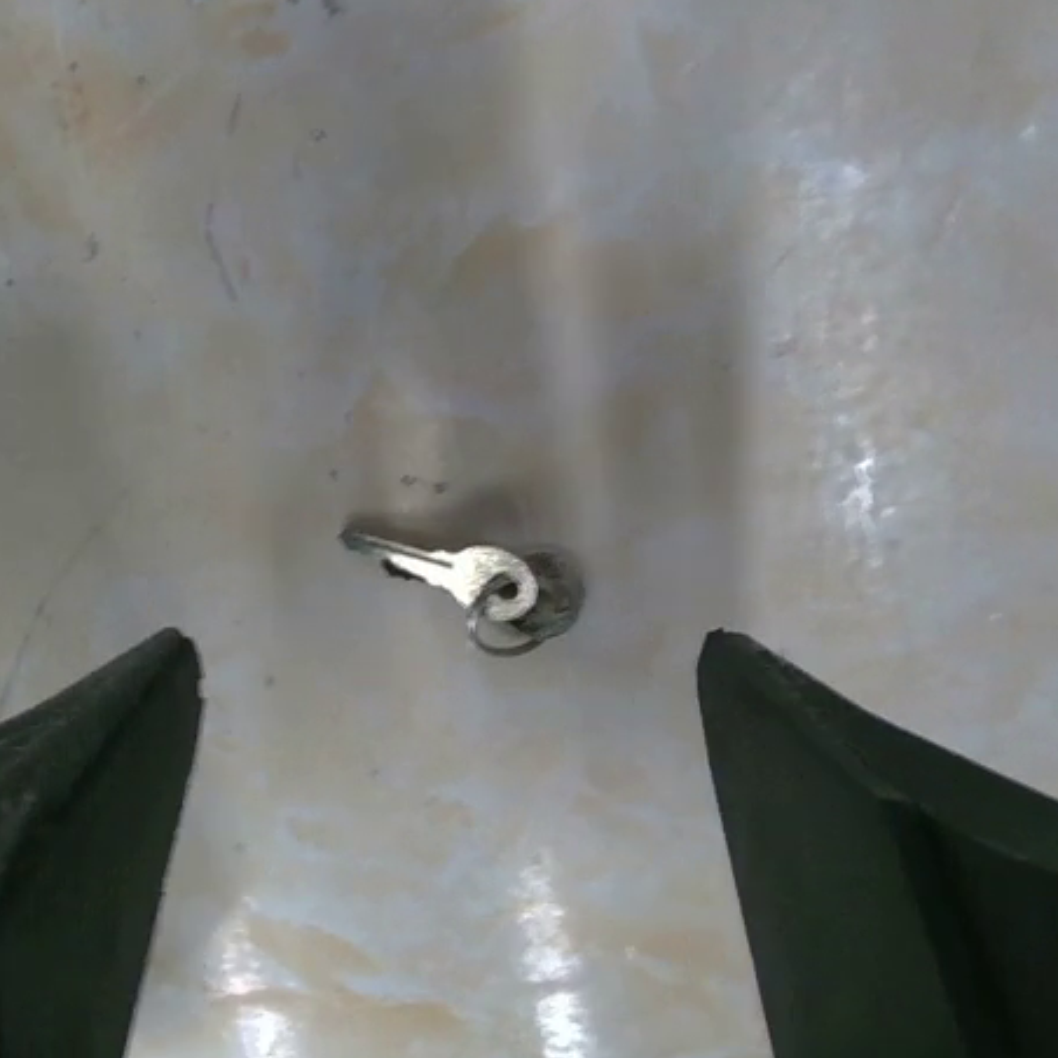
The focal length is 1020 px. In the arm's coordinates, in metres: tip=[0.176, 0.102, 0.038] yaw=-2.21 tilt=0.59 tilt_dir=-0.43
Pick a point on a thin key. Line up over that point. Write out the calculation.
Thin key: at (466, 572)
Where the gripper would land: (481, 587)
Error right in the image ~ -0.002 m
Error up in the image ~ 0.002 m
Image right, in the arm's axes = (cos(yaw), sin(yaw)) = (cos(-2.21), sin(-2.21)) = (-0.597, -0.803)
Image up, in the arm's axes = (-sin(yaw), cos(yaw)) = (0.803, -0.597)
Move = error right * image right + error up * image up = -0.002 * (-0.597, -0.803) + 0.002 * (0.803, -0.597) = (0.003, 0.000) m
Goal = tip + move = (0.176, 0.102) + (0.003, 0.000) = (0.179, 0.102) m
Distance to move = sqrt(0.003**2 + 0.000**2) = 0.003 m
Lined up before moving (within 0.02 m)? 0.003 < 0.02, so yes
